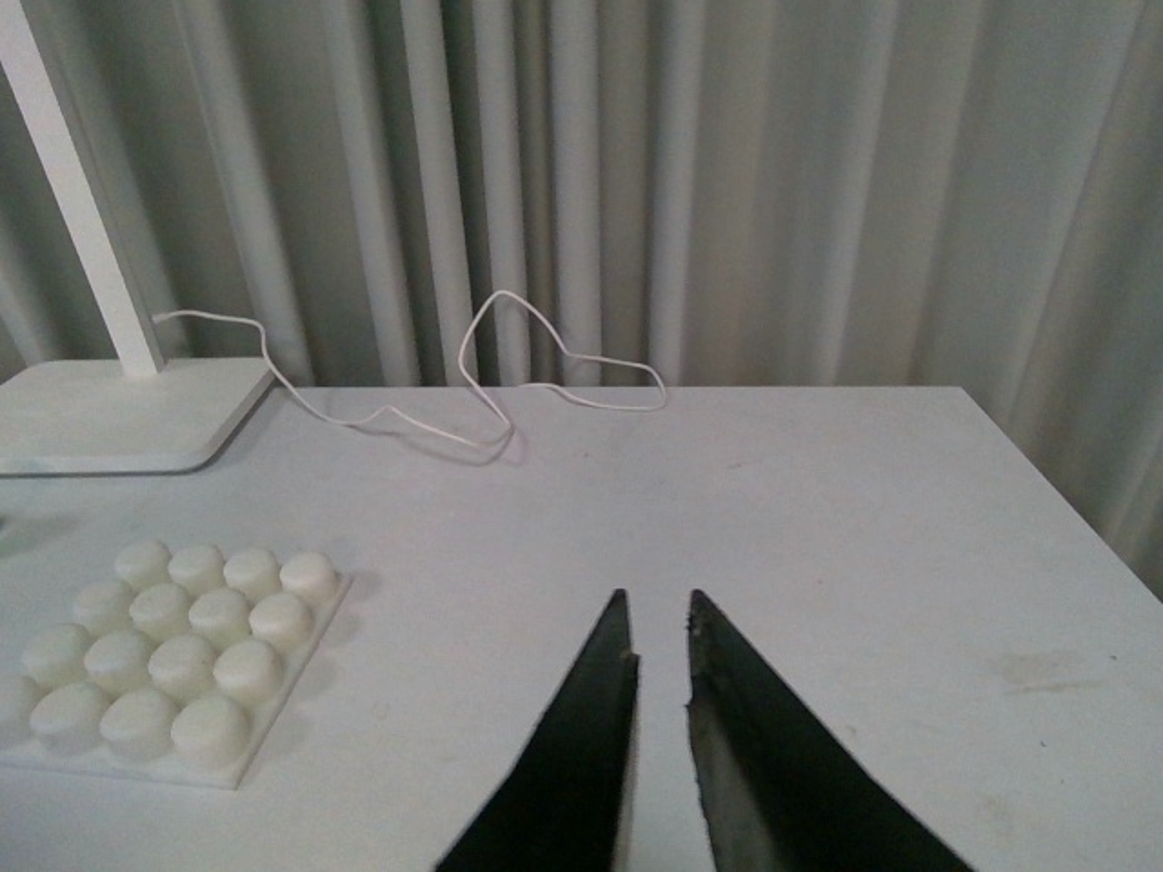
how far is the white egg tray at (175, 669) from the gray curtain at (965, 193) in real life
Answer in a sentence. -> The distance of the gray curtain at (965, 193) from the white egg tray at (175, 669) is about 24.4 in.
